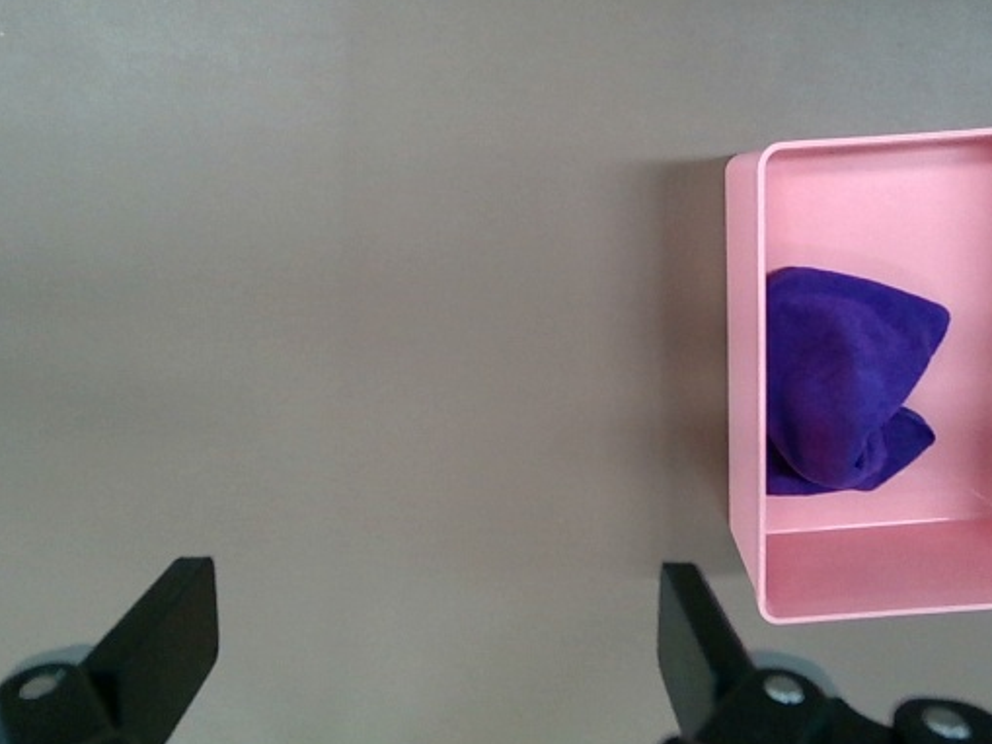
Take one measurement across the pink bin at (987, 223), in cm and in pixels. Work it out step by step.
Real size ≈ 33.4 cm
Edges: (920, 135), (924, 612)
Size in the image = √((924 − 920)² + (612 − 135)²) = 477 px
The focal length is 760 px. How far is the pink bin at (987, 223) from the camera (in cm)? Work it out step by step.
Depth = focal length × real size ÷ size in the image = 760 × 33.4 ÷ 477 = 53.2 cm
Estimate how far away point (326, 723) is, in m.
0.643
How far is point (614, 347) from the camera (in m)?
0.572
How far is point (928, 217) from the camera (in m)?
0.550
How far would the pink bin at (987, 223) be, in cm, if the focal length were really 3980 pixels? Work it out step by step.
Depth = focal length × real size ÷ size in the image = 3980 × 33.4 ÷ 477 = 278.7 cm
